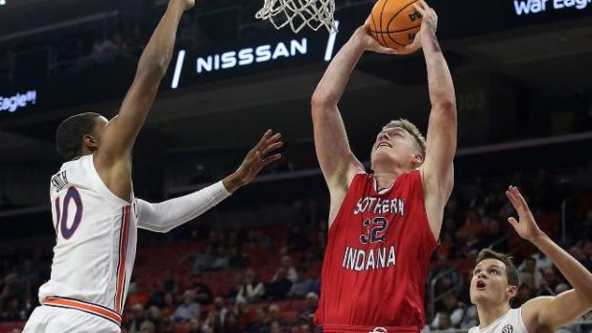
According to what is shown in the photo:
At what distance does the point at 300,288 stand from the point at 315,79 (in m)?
5.50

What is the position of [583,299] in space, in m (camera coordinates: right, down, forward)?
(1.45, 0.67, 5.95)

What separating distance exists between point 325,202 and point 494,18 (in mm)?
6093

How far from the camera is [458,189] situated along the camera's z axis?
2316 cm

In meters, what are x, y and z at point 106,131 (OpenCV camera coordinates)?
(-0.80, -0.15, 5.03)

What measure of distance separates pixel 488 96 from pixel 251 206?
5892mm

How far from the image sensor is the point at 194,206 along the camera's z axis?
5654mm

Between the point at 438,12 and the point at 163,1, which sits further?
the point at 163,1

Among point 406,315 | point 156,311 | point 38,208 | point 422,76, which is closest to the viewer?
point 406,315

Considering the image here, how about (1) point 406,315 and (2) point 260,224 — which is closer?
(1) point 406,315

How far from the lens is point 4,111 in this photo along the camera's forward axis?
26362mm

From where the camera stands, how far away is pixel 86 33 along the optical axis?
27.5 metres

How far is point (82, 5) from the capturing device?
1143 inches

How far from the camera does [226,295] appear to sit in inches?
831

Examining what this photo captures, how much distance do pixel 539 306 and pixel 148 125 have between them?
22847mm

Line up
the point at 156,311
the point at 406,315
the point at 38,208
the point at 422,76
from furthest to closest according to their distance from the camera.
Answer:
the point at 38,208 > the point at 422,76 > the point at 156,311 > the point at 406,315

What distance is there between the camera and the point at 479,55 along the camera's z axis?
23.0 m

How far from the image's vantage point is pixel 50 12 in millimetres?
29396

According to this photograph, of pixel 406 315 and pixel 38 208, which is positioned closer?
pixel 406 315

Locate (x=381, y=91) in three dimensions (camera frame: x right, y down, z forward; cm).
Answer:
(182, -159, 2524)

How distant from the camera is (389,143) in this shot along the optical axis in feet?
17.4

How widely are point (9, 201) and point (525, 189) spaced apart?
16221mm

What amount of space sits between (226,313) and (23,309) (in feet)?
20.7
